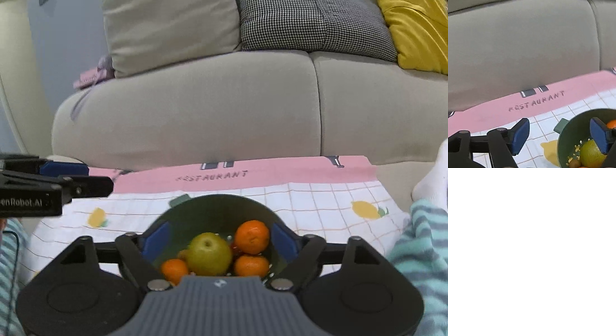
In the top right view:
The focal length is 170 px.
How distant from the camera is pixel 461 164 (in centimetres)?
6.4

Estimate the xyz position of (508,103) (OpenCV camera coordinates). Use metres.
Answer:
(-0.066, 0.055, 0.479)

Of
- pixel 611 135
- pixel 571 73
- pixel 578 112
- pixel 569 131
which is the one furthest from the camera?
pixel 571 73

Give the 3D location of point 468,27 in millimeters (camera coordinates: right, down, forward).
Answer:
(-189, -161, 458)

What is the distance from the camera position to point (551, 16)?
510mm

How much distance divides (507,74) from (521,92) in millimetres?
69

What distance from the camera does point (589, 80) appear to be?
0.530m

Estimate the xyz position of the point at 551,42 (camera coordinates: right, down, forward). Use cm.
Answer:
(5.8, -12.8, 52.1)

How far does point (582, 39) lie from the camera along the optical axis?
0.546 meters

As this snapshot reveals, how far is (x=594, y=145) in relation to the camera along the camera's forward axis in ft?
0.884

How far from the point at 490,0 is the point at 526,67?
0.243 meters

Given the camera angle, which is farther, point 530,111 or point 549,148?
point 530,111

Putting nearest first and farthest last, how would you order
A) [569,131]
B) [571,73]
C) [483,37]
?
[569,131] < [483,37] < [571,73]

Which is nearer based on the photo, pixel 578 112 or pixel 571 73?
pixel 578 112

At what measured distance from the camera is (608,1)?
562 mm

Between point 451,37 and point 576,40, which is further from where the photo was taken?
point 576,40

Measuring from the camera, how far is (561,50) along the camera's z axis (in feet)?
1.752

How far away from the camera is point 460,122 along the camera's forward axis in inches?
16.81

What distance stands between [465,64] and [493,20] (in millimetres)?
153

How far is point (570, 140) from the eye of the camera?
0.312m

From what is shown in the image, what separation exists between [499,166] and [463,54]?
454mm

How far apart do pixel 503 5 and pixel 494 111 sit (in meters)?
0.316

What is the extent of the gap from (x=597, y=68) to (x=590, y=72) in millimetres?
35
